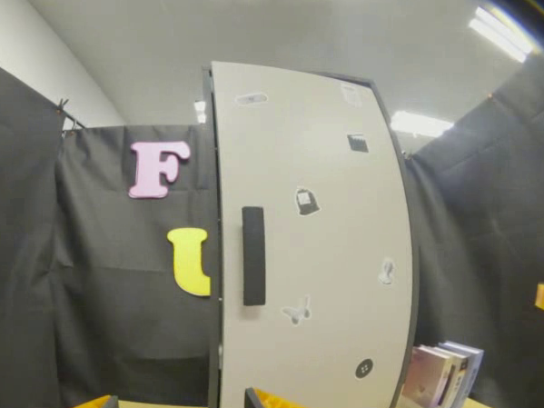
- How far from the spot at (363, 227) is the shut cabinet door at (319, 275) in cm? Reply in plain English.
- Close to 14.2 centimeters.
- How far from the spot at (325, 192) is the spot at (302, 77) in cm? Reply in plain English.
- Close to 32.3 centimeters.
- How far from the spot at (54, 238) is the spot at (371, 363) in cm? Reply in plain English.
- Close to 132.7 centimeters.
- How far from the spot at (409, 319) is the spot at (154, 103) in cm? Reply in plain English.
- Close to 349.1 centimeters.
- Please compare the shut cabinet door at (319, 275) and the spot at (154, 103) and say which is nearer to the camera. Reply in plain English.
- The shut cabinet door at (319, 275) is the nearer one.
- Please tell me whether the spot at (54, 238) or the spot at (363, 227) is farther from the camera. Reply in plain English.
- The spot at (54, 238) is more distant.
